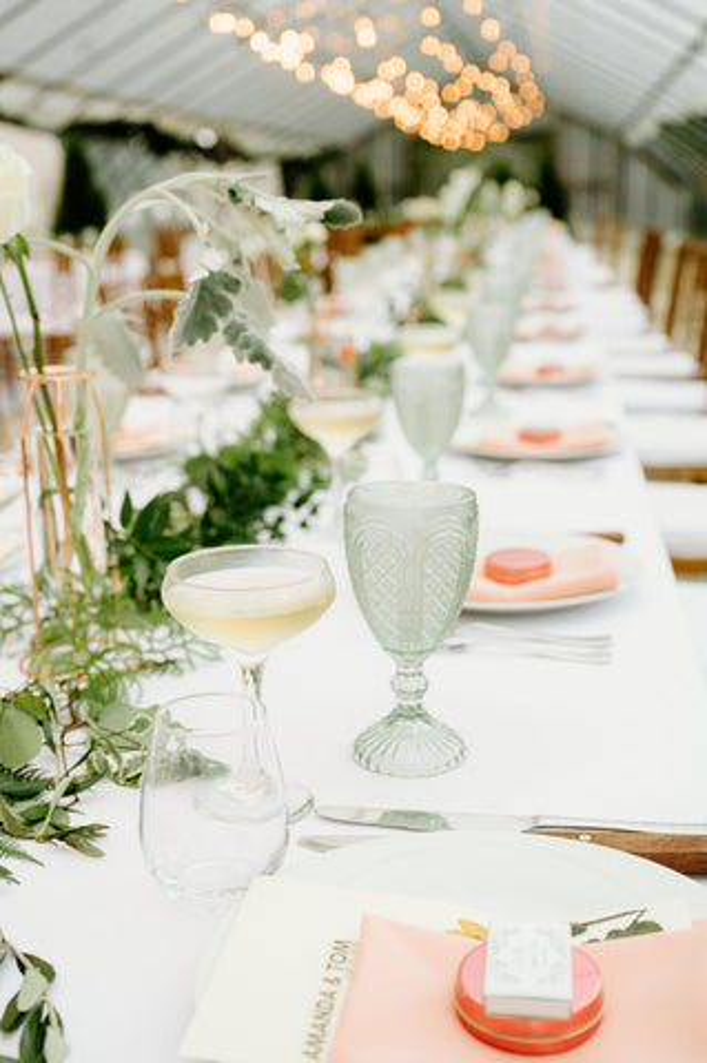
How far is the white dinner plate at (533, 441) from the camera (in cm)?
202.3
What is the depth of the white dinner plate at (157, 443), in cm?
203.5
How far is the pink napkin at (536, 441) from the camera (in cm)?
202.9
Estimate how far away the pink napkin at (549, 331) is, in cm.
369.5
